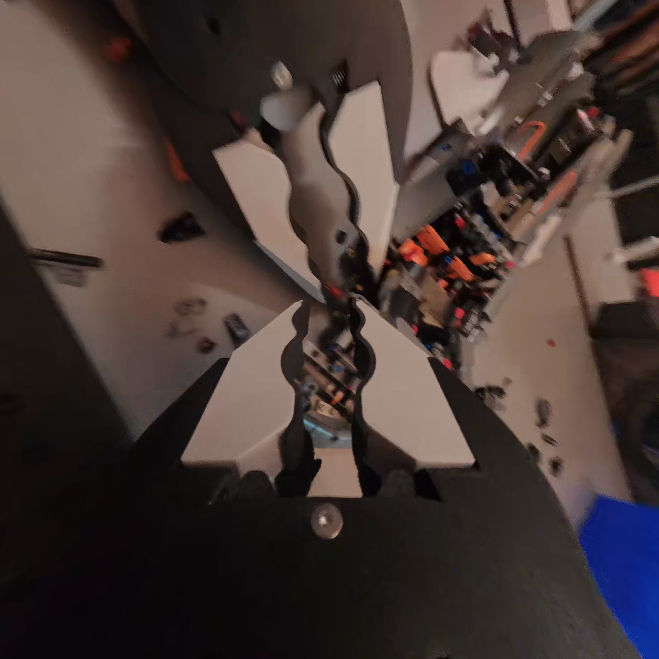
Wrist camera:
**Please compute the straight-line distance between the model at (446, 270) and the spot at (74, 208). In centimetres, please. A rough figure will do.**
I get 22 centimetres.

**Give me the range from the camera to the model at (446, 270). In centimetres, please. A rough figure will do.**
It's about 20 centimetres away.

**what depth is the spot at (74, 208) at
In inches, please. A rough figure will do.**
About 5 inches from the camera.

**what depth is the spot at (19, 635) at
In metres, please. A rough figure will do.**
Approximately 0.11 metres.

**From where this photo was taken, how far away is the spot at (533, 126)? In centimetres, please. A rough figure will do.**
Maybe 18 centimetres.

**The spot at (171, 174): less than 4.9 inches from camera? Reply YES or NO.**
NO

